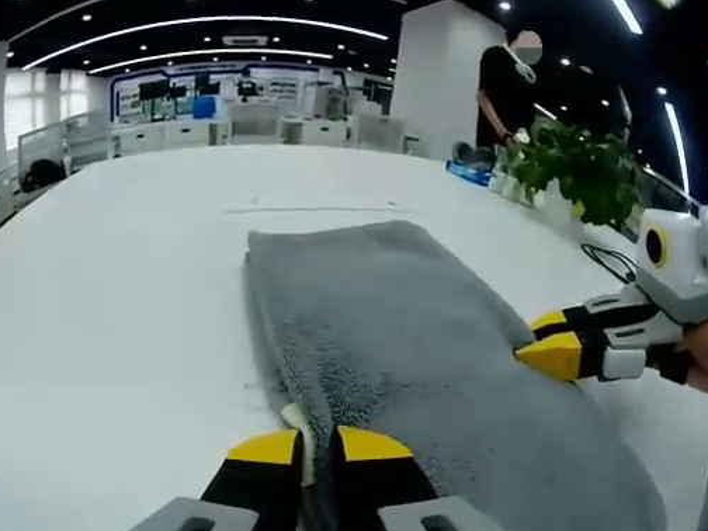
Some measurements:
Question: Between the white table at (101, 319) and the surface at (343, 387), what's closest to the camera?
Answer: The surface at (343, 387)

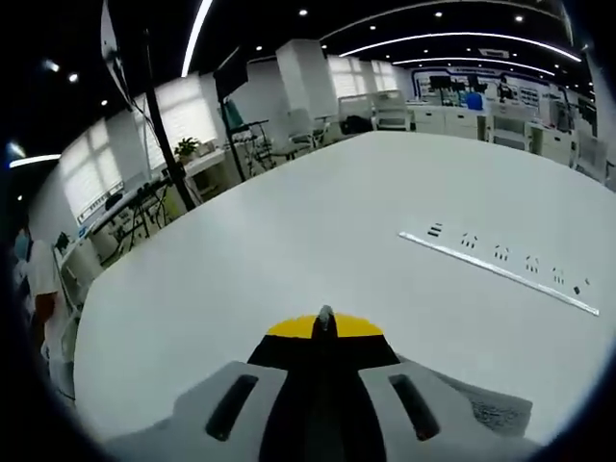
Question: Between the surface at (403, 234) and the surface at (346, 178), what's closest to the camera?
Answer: The surface at (403, 234)

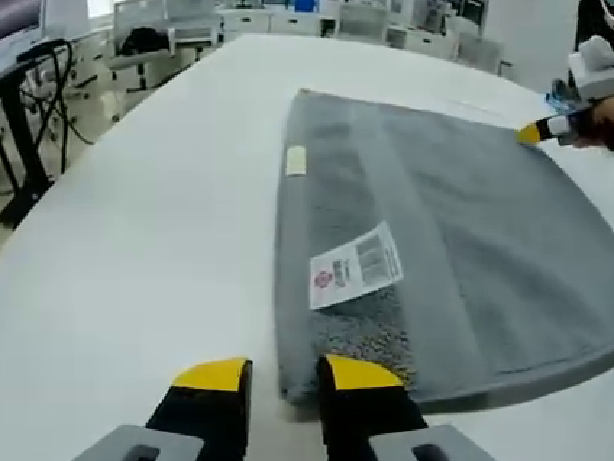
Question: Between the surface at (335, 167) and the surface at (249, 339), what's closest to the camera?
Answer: The surface at (249, 339)

